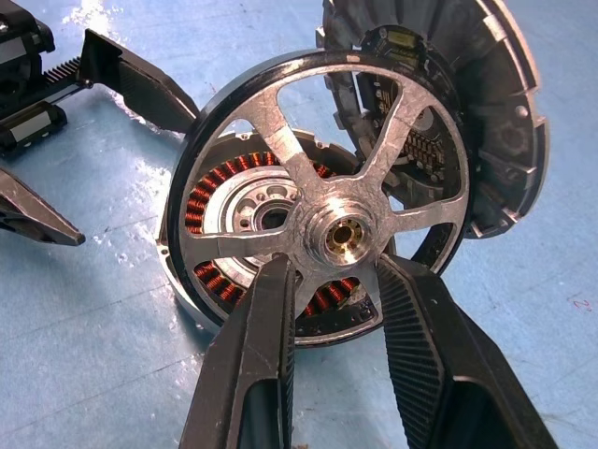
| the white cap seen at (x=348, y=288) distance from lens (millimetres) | Not in this picture. |
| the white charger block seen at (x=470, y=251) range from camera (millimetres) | Not found. |
| the spot at (x=256, y=171) distance from viewpoint (millimetres) | 158 |
| depth reading for the spot at (x=244, y=28) (millimetres) | 250 |
| sensor-to-rotor seen at (x=318, y=188) distance (millimetres) | 91 |
